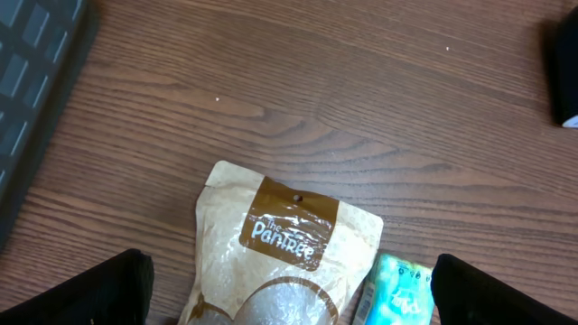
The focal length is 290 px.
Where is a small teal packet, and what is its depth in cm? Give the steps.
Pixel: (396, 302)
Endpoints: (364, 287), (432, 308)
Size in the image = √((432 - 364)² + (308 - 287)²) = 71 px
Real size ≈ 5.5 cm
Distance = focal length · real size / size in the image = 290 · 5.5 / 71 = 22.5 cm
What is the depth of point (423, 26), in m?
0.304
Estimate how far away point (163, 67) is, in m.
0.269
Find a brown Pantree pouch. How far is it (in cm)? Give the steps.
Pixel: (287, 242)
Endpoints: (196, 242), (369, 268)
Size in the image = √((369 - 196)² + (268 - 242)²) = 175 px
Real size ≈ 14.1 cm
Distance = focal length · real size / size in the image = 290 · 14.1 / 175 = 23.4 cm
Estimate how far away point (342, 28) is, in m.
0.295
